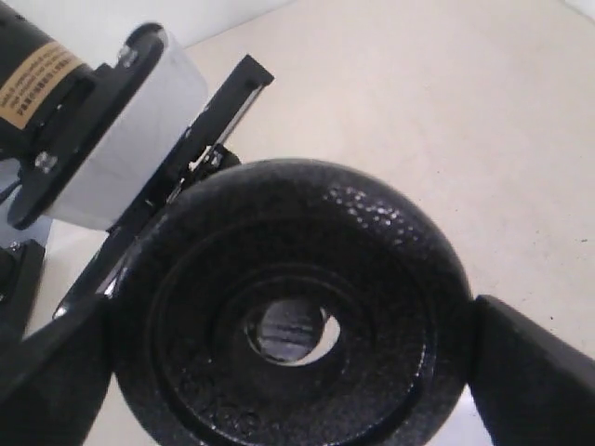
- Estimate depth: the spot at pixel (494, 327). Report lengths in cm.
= 10.3
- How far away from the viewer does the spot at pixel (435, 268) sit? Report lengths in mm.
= 109
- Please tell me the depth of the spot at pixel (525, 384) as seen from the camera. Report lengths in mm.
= 92
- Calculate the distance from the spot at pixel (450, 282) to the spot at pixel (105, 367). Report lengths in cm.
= 8.4
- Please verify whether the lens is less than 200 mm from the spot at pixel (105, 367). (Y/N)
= Y
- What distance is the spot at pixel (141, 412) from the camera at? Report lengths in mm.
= 117
